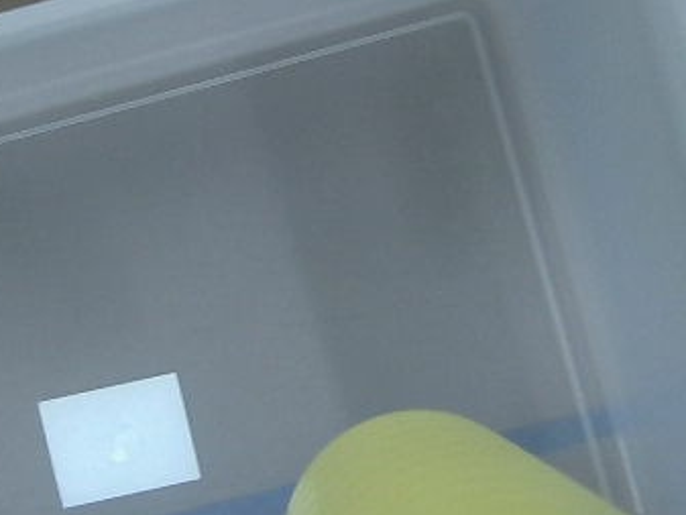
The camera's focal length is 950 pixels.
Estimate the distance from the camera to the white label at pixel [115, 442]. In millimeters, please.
301
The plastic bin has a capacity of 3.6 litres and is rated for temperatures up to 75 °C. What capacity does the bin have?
The bin has a capacity of 3.6 litres.
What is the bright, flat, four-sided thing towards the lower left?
A white label or piece of paper
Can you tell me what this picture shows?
It looks down into a greyish plastic bin with a flat white square, a rounded yellow-green object at the bottom edge and a blue strip running across the lower part.
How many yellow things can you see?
One
